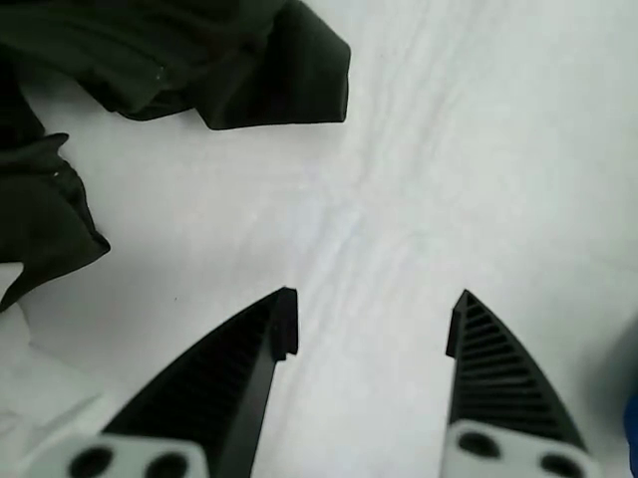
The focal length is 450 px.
From where this photo was taken, how far away is the point at (39, 172) in cm? Tell me briefly.
=> 15.1 centimetres or so.
Which one is deeper in the image, the point at (323, 331) or the point at (488, 354)? Answer in a sentence.
=> It would be the point at (323, 331).
Estimate the true distance between the point at (614, 239) and the point at (323, 331). Measure in cm. Tell me briefly.
=> Roughly 12.7 centimetres.
How much distance separates the camera from the point at (614, 239) in cm? Tell me briefly.
=> Around 18.5 centimetres.
More than 40 centimetres between the camera and the point at (519, 304)? Answer yes or no.
=> no
Does the gap between the lens and the point at (573, 342) exceed 10 centimetres? Answer yes or no.
=> yes
How much distance separates the camera from the point at (140, 293) in cm? Tell me briefly.
=> Approximately 19.5 centimetres.
